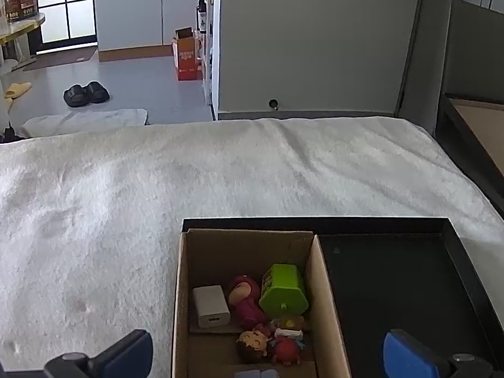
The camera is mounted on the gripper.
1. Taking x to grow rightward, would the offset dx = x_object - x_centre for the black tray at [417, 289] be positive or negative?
Positive.
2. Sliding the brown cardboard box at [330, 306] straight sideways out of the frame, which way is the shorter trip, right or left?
Right.
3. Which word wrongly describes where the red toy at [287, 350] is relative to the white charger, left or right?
Left.
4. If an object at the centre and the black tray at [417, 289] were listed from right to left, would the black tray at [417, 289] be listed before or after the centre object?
Before.
